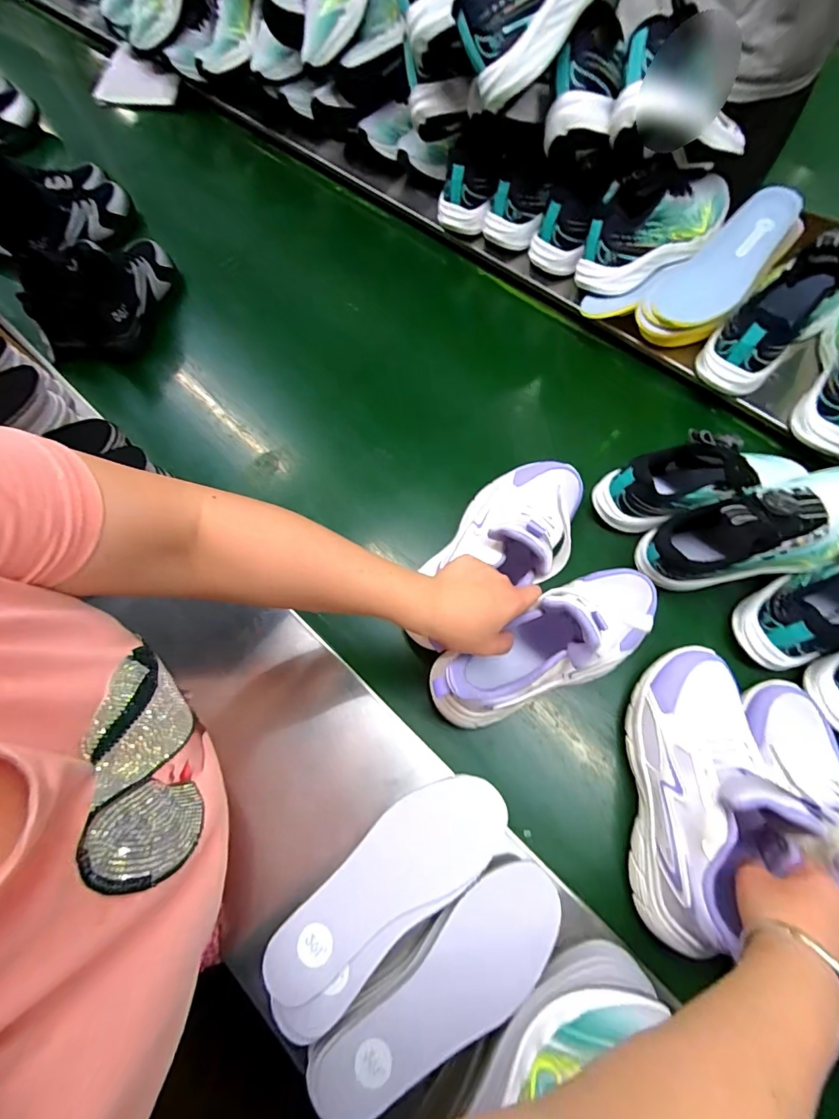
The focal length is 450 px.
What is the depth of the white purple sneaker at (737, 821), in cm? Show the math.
Edge pixels: (703, 647), (703, 959)
Real size across the line of sight ≈ 25.4 cm
Apparent size = 959 - 647 = 312 px
Depth = focal length × real size / apparent size = 450 × 25.4 / 312 = 36.6 cm
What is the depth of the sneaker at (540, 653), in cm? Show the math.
Edge pixels: (430, 696), (657, 598)
Real size across the line of sight ≈ 23.4 cm
Apparent size = √((657 - 430)² + (696 - 598)²) = 247 px
Depth = focal length × real size / apparent size = 450 × 23.4 / 247 = 42.6 cm
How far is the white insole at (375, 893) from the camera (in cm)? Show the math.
Edge pixels: (276, 1000), (492, 785)
Real size across the line of sight ≈ 24.7 cm
Apparent size = √((492 - 276)² + (1000 - 785)²) = 305 px
Depth = focal length × real size / apparent size = 450 × 24.7 / 305 = 36.4 cm
